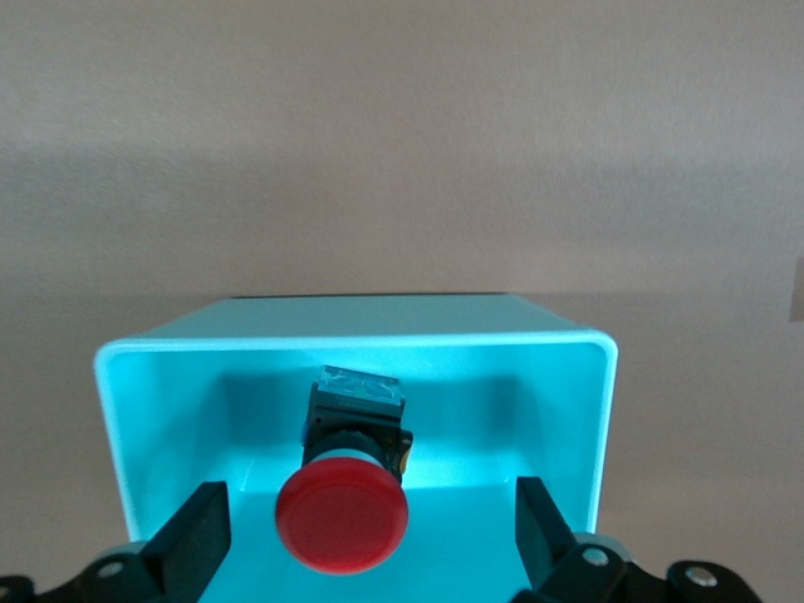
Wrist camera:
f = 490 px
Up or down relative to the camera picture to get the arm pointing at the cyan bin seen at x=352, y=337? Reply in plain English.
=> Up, in the image.
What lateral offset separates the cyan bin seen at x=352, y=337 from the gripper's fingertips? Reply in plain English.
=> It comes to 0.004 metres to the left.
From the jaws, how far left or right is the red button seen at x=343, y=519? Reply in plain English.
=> Approximately 0.007 metres to the left.
